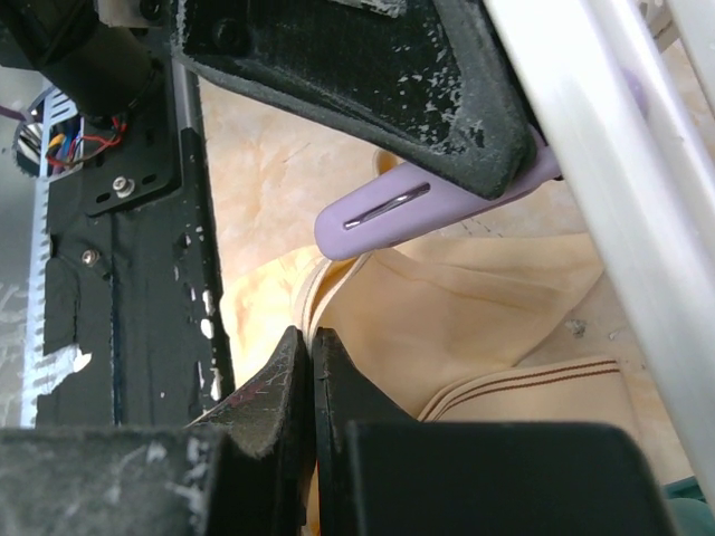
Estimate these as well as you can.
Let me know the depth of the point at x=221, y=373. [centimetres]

25.0cm

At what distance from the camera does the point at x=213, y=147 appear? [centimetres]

31.2cm

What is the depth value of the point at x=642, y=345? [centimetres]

7.1cm

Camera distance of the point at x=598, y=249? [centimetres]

7.3cm

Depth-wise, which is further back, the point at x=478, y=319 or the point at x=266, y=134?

the point at x=266, y=134

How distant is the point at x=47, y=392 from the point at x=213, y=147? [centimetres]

17.9cm

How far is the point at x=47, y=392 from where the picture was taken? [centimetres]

26.6cm

